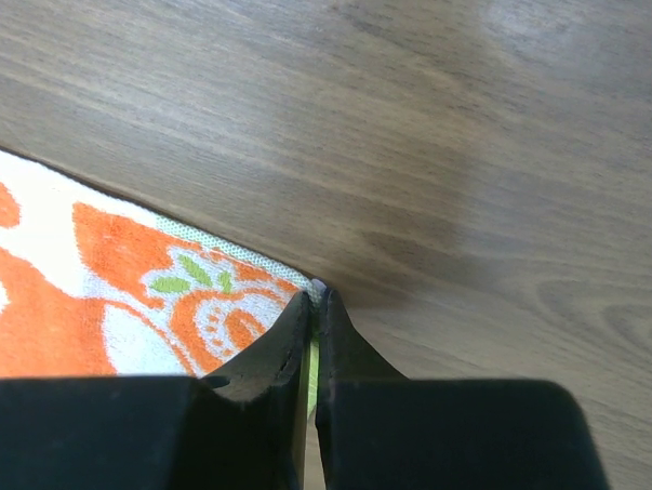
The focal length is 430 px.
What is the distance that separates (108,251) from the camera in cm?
15.8

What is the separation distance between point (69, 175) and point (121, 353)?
0.080 metres

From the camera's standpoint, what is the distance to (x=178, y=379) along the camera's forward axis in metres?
0.035

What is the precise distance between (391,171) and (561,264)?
5.9cm

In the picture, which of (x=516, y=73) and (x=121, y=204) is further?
(x=121, y=204)

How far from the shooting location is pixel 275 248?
0.476ft

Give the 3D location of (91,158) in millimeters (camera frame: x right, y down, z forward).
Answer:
(-78, -29, 142)

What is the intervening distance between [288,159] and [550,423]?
10.8cm

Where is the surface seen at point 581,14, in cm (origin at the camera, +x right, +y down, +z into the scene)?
(5.8, -5.3, 9.5)

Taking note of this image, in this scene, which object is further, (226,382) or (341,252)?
(341,252)

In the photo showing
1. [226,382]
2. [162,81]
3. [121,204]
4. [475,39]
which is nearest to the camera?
[226,382]

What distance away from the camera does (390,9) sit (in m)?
0.102

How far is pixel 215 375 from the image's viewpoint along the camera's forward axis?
0.254 feet

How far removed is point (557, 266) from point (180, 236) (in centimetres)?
12.3

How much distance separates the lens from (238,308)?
0.525 ft

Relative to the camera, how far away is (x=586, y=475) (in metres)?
0.029

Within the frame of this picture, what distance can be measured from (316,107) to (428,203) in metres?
0.043

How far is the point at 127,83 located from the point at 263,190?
0.050m

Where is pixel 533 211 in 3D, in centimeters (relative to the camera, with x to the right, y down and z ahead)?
(5.9, -1.0, 12.1)

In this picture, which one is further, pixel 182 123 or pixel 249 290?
pixel 249 290

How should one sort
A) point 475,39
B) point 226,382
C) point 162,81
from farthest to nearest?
point 162,81, point 475,39, point 226,382

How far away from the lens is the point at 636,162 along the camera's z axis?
10.9cm

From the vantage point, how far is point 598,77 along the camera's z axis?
10.1 cm
